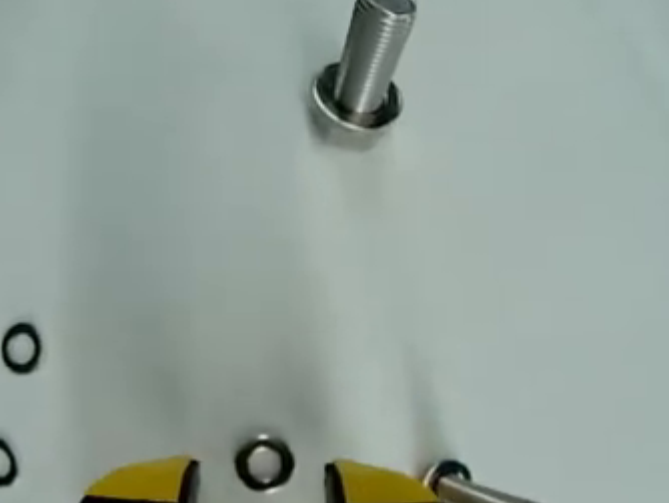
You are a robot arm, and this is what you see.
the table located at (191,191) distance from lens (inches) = 5.9
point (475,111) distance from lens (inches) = 7.5
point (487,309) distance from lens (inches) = 6.2
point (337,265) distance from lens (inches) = 5.9
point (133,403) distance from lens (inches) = 4.7
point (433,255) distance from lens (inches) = 6.3
